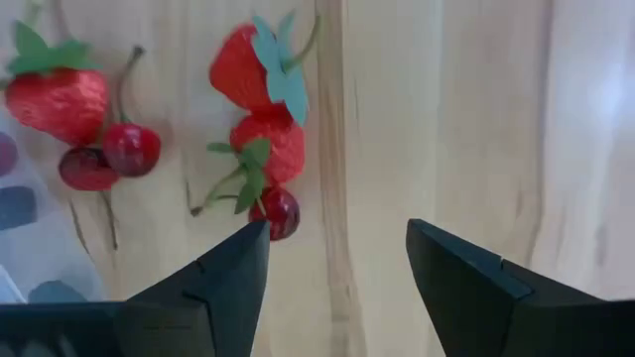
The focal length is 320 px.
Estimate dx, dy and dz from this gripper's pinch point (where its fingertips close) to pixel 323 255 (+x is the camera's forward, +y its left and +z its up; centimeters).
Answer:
(5.8, 0.7, -2.1)

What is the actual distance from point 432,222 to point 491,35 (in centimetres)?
9.4

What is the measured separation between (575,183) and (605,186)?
1.8cm

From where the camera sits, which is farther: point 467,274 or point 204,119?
point 204,119

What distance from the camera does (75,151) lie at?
0.425 ft

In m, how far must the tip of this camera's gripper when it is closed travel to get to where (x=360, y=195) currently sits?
0.053

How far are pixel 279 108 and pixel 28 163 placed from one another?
121 millimetres

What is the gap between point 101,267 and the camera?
16.2 cm

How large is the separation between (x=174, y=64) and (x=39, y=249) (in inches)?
4.53

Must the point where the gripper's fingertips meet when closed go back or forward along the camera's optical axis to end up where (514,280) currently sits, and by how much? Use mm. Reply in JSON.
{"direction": "back", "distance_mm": 43}

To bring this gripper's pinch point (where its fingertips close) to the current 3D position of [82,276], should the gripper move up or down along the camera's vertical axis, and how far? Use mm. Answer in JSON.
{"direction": "down", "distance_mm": 31}

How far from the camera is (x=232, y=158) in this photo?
0.150 metres

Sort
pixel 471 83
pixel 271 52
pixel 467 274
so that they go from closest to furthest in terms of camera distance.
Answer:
pixel 467 274, pixel 271 52, pixel 471 83

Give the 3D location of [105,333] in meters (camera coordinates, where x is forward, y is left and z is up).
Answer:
(0.034, 0.022, -0.016)

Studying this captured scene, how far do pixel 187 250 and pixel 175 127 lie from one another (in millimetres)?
61

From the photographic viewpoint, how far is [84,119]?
0.125 m

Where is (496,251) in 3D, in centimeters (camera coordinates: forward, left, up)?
(17.5, -9.8, -3.9)

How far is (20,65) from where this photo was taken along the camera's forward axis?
113 mm

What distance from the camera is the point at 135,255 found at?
6.32 inches

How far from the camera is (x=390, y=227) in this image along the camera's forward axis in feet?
0.542

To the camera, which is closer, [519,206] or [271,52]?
[271,52]

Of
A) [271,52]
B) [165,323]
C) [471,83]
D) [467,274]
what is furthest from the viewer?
[471,83]

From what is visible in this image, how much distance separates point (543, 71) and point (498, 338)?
0.472ft

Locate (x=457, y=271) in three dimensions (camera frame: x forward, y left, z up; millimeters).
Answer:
(78, -35, -22)

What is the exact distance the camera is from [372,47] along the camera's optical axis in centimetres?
14.5

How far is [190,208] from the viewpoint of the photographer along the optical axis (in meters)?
0.156
